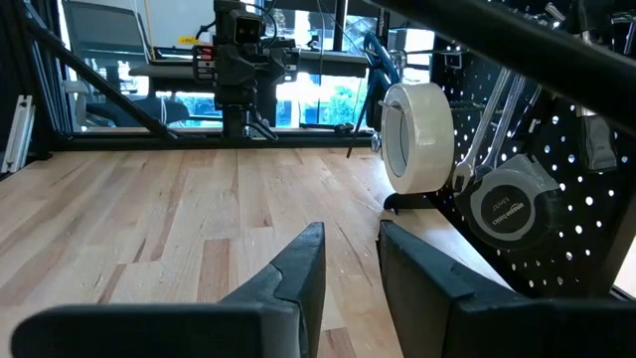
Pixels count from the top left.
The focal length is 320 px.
1. Could you check if the surface at (x=510, y=254) is closer to the camera than 15 cm?
[1] Yes
[2] No
[2]
2. Could you estimate how far the surface at (x=83, y=167) is from the camera?
[1] 39.5 cm
[2] 57.4 cm
[2]
3. depth of the surface at (x=482, y=83)
[1] 35.0 cm
[2] 50.8 cm
[1]
4. Can you tell how much farther the camera is from the surface at (x=20, y=99) than from the surface at (x=256, y=256)?
[1] 20.3 cm
[2] 12.8 cm
[1]
